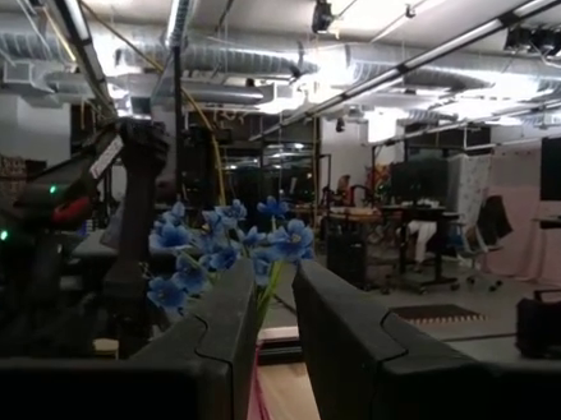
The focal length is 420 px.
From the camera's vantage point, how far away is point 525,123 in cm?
539.3

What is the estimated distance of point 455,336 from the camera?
124.35 inches

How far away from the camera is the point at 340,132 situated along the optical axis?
5415mm

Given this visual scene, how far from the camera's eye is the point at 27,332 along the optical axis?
0.411m

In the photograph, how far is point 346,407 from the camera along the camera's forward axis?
0.251 ft

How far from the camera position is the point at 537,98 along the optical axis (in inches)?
209.09

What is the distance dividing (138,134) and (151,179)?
0.075 metres

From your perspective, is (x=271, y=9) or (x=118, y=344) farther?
(x=271, y=9)

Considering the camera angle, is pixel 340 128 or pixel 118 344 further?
pixel 340 128

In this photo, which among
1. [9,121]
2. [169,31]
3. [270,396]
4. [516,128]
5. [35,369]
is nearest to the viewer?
[35,369]

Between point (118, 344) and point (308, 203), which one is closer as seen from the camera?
point (118, 344)

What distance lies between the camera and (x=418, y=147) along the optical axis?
5.431 metres

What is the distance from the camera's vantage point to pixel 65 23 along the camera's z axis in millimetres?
2761

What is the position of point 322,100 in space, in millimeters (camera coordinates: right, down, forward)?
(524, -1410, 5374)

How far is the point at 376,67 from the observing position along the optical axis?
4694 millimetres

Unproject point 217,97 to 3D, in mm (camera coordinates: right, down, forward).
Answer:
(-806, -1429, 5190)

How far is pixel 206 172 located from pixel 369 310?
55.87 inches

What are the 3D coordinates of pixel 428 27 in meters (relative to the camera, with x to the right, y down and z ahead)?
(1.497, -1.866, 4.351)

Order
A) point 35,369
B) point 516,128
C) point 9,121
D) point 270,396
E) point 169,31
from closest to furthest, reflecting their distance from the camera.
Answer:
point 35,369
point 270,396
point 169,31
point 9,121
point 516,128

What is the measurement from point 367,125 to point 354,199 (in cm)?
97.9

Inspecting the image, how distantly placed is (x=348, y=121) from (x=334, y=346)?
18.113 feet

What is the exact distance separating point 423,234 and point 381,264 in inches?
23.59

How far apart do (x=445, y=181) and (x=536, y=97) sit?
1737 millimetres
